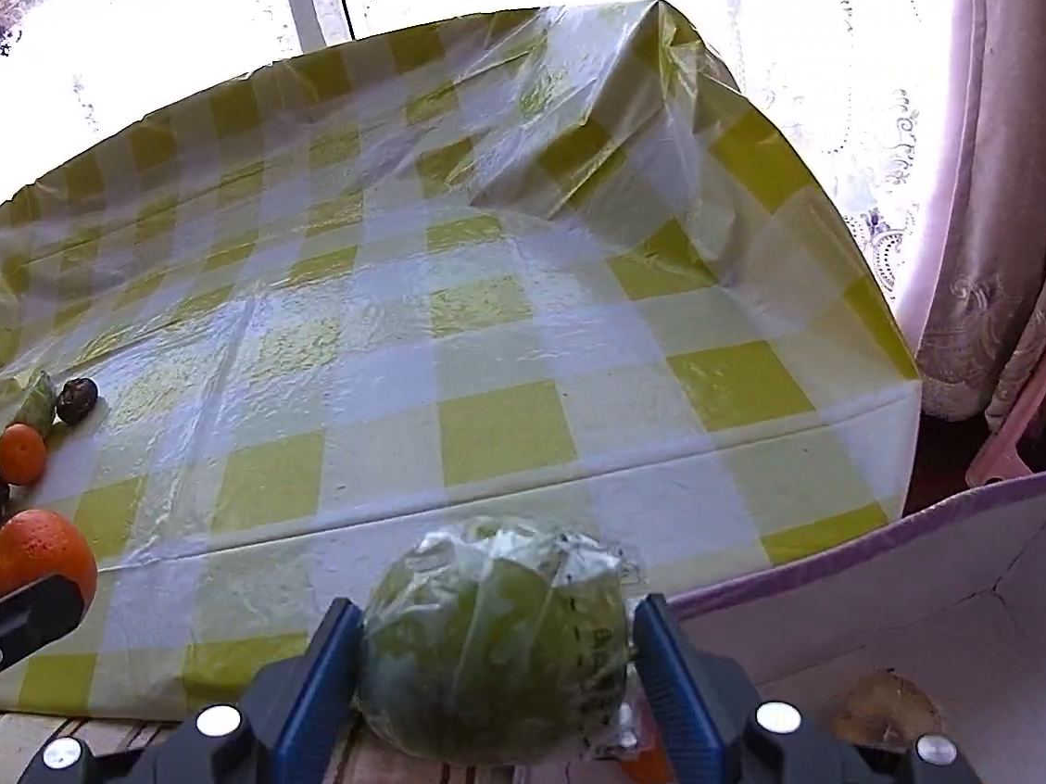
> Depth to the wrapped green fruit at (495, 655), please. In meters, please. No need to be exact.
0.09 meters
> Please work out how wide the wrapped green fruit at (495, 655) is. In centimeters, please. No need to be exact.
5 centimeters
